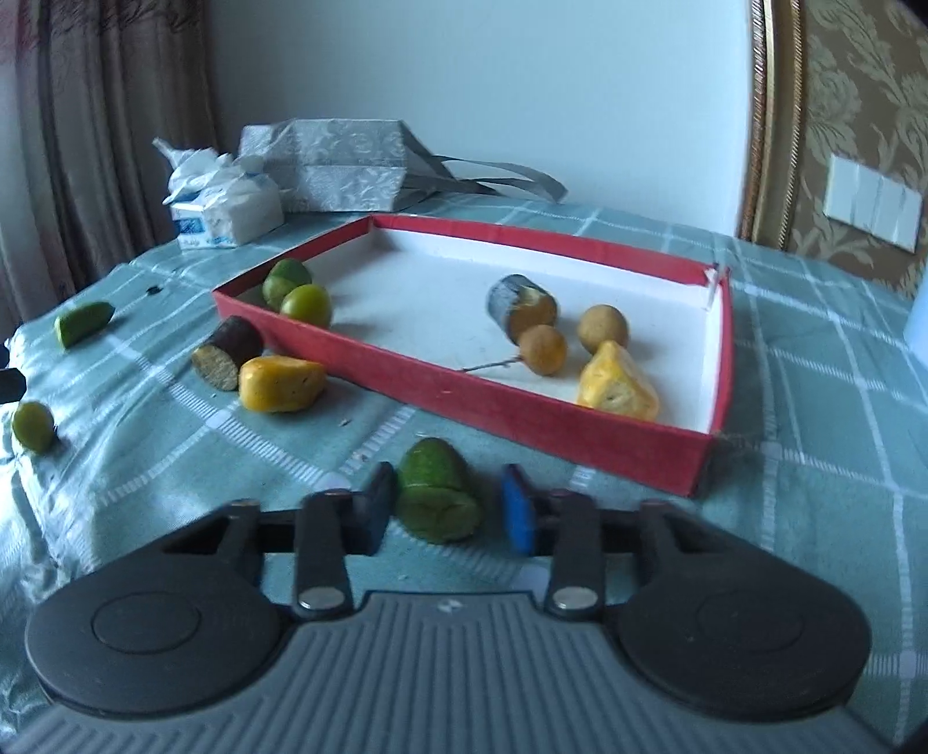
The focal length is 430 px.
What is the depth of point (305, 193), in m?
0.524
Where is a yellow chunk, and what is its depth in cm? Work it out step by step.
Position in the image: (272, 383)
Opposite edges: (282, 356), (282, 412)
Size in pixels = 412 - 356 = 56 px
Actual size: about 2.8 cm
Depth = focal length * actual size / size in pixels = 430 * 2.8 / 56 = 21.5 cm
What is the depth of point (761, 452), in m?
0.168
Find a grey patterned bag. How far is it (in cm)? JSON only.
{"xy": [326, 166], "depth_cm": 50.5}
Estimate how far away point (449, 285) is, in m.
0.323
